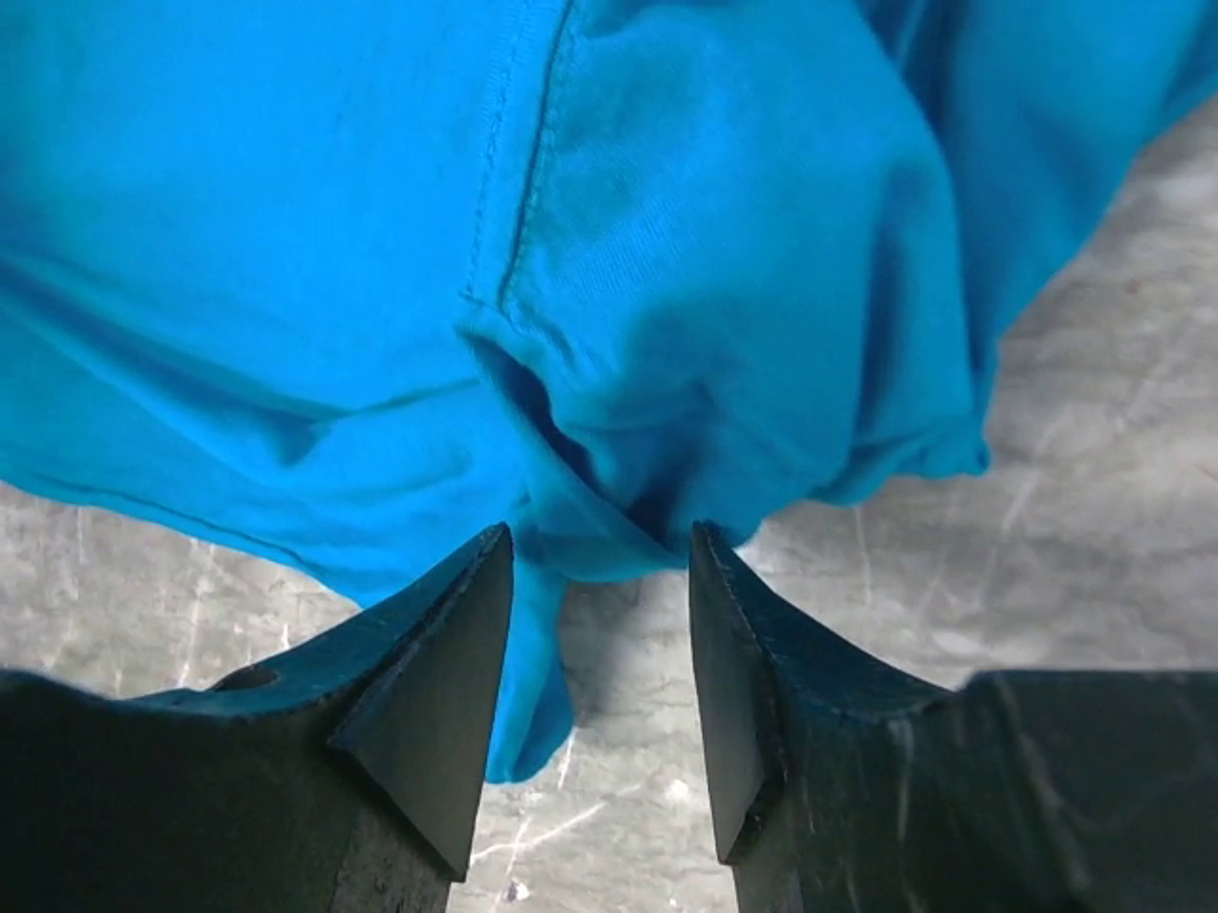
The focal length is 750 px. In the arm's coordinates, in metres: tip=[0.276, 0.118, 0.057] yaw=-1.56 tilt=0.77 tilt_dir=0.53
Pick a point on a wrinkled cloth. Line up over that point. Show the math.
Wrinkled cloth: pixel (373, 280)
Going straight down, the gripper lands at: (597, 546)
Gap right in the picture ≈ -0.095 m
Gap up in the picture ≈ 0.052 m
Picture right, in the arm's axes = (cos(yaw), sin(yaw)) = (cos(-1.56), sin(-1.56)) = (0.011, -1.000)
Picture up, in the arm's axes = (-sin(yaw), cos(yaw)) = (1.000, 0.011)
Move = gap right × picture right + gap up × picture up = -0.095 × (0.011, -1.000) + 0.052 × (1.000, 0.011) = (0.051, 0.096) m
Goal = tip + move = (0.276, 0.118) + (0.051, 0.096) = (0.327, 0.214) m
Length of the move = √(0.051² + 0.096²) = 0.109 m
Lined up before the move (within 0.02 m)? 0.109 ≥ 0.02, so no
